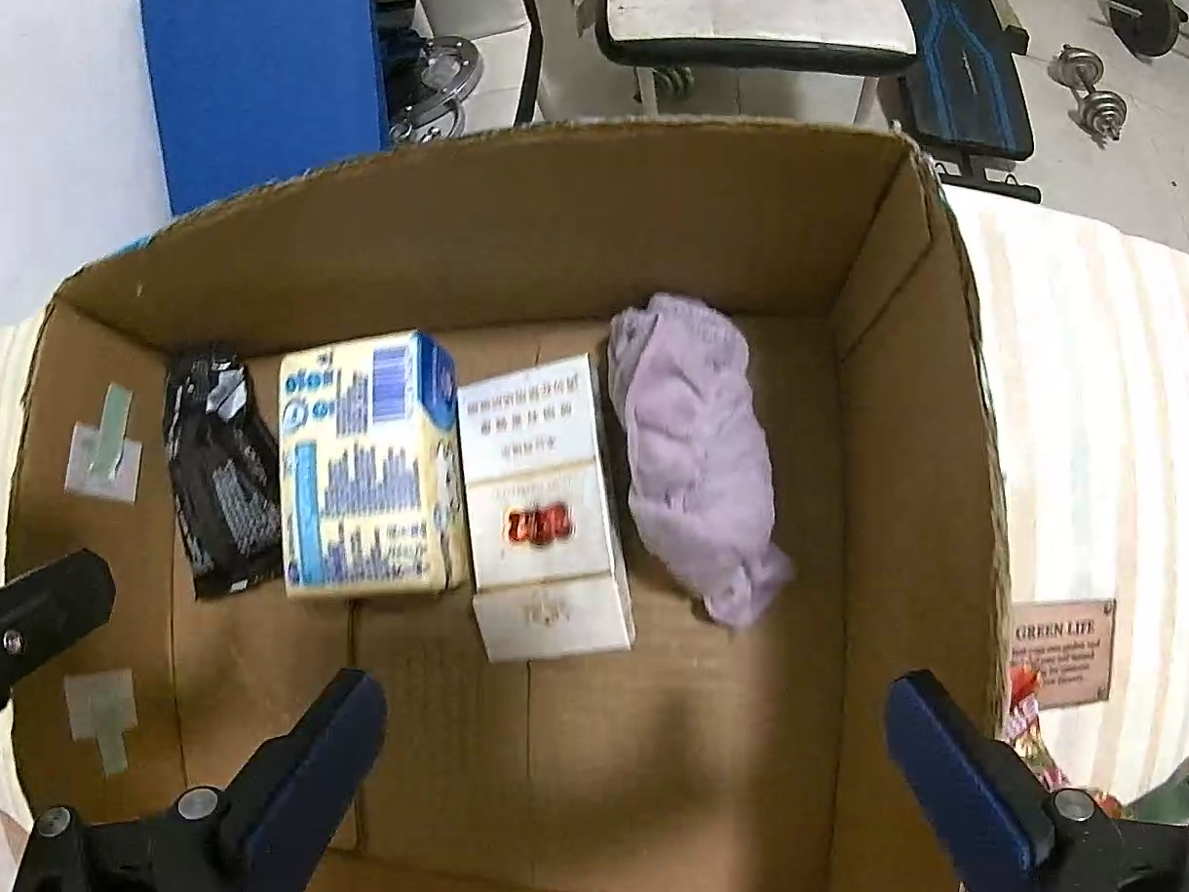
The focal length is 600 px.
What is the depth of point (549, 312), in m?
0.22
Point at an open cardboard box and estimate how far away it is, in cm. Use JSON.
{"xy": [912, 446], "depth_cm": 15.4}
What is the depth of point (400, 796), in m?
0.22
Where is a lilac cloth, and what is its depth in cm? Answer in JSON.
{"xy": [696, 453], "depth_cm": 17.8}
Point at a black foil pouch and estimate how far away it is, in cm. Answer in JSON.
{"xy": [221, 475], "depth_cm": 21.3}
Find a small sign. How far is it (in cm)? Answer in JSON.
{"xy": [1062, 643], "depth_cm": 21.1}
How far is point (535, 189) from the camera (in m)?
0.15
